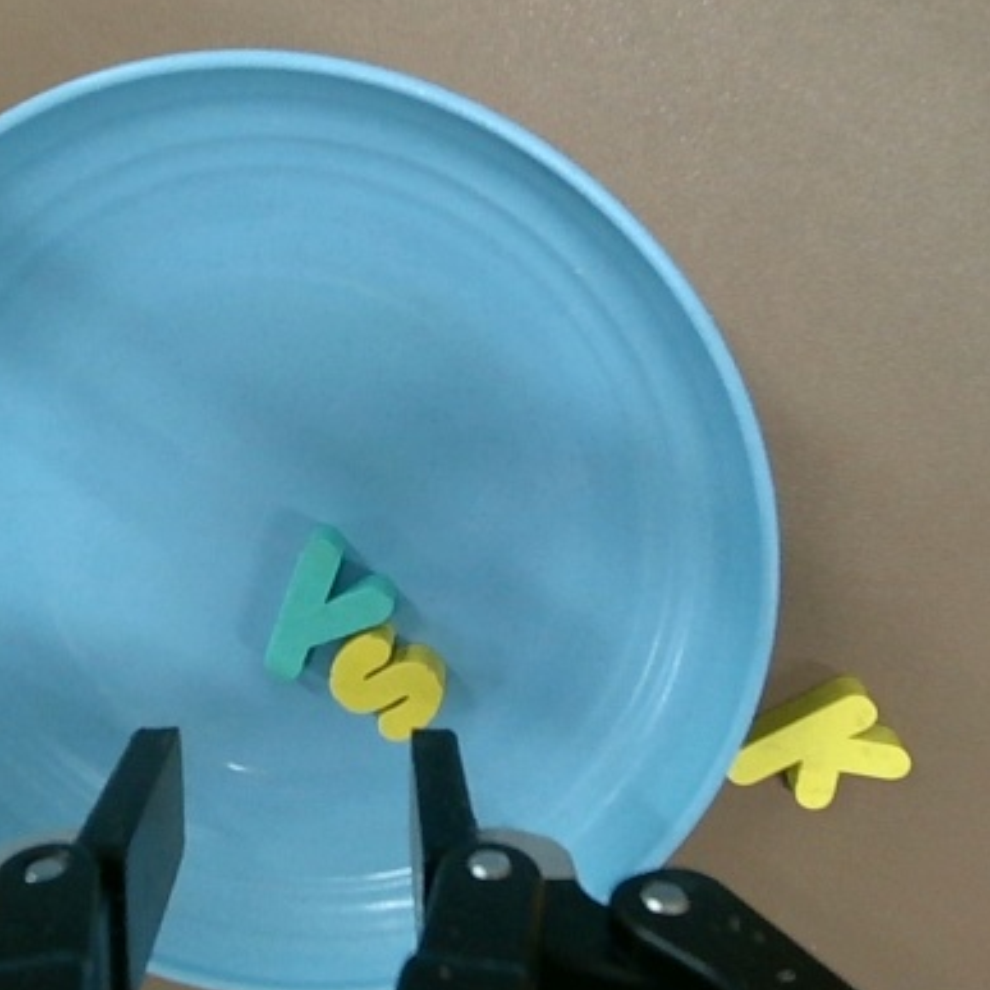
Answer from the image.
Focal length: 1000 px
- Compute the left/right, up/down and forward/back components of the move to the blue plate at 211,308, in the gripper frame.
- left: 19 mm, up: 79 mm and forward: 50 mm
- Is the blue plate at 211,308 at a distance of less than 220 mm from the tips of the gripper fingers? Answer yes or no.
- yes
